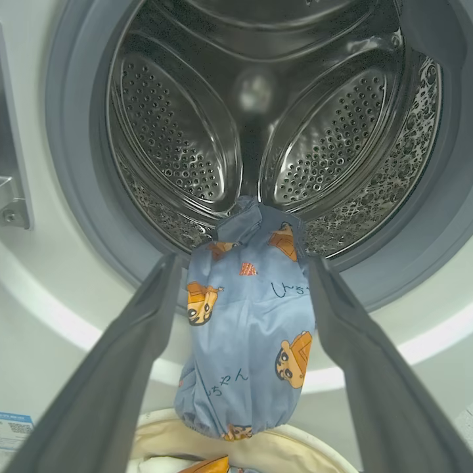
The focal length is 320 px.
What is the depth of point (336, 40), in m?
0.490
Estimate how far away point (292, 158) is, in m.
0.604
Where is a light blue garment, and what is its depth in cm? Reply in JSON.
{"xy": [250, 309], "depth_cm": 29.5}
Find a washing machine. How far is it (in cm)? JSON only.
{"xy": [446, 125], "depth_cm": 26.2}
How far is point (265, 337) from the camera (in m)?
0.287
